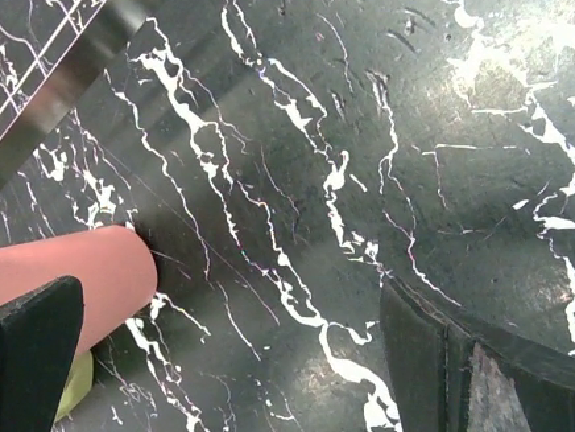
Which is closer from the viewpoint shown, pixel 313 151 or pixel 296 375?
pixel 313 151

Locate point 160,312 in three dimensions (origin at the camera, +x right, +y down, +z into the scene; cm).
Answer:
(-8.7, 6.6, 35.0)

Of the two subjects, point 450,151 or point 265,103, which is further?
point 265,103

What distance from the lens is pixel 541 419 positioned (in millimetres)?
71

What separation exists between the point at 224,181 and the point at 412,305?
196 mm

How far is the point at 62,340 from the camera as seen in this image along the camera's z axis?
12.8 cm

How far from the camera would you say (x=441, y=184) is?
0.241m

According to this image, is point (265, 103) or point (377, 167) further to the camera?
point (265, 103)

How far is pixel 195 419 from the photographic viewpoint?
35.1 centimetres

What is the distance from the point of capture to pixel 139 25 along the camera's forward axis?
0.314 m

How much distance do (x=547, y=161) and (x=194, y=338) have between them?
231mm

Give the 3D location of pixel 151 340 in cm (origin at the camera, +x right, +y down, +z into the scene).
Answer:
(-9.7, 8.8, 36.0)

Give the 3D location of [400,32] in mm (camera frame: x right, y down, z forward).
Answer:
(51, -83, 239)

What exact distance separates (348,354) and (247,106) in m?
0.146

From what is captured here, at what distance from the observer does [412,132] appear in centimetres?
24.4

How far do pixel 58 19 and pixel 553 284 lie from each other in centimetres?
34.1

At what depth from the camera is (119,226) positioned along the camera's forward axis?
35.3cm

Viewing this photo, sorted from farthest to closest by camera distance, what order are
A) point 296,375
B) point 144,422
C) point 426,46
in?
point 144,422
point 296,375
point 426,46

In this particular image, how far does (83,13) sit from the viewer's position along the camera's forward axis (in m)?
0.337

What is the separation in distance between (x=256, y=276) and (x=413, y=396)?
0.616 ft

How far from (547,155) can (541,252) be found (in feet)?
0.135

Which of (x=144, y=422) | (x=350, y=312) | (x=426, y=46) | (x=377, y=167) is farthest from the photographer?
(x=144, y=422)

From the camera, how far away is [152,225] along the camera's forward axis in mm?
340
